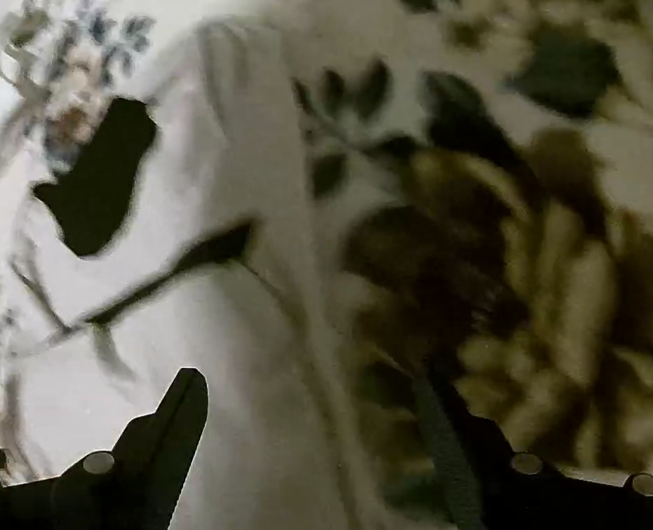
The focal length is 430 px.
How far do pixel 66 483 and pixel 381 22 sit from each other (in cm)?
23.5

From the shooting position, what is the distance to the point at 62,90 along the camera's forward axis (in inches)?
14.22

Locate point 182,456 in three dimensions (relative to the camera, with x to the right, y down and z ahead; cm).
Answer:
(-3.3, 4.5, 9.0)

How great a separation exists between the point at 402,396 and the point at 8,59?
577 millimetres

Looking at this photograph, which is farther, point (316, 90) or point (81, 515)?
point (316, 90)

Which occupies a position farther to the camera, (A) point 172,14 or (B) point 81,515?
(A) point 172,14

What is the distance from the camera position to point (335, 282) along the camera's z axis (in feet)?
0.723

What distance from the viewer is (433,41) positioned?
19.2 cm

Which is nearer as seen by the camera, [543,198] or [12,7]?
[543,198]

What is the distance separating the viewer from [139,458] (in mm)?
74

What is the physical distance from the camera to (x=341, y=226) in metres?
0.219

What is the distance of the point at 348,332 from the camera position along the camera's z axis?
21.6cm

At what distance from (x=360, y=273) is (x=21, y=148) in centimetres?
44.3

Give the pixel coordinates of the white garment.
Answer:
[230, 225]

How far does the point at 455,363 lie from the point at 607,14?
18.3cm

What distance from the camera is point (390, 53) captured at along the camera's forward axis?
0.204m

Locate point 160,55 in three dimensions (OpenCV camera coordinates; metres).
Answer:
(-0.126, -0.161, 0.286)

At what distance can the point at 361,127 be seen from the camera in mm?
212
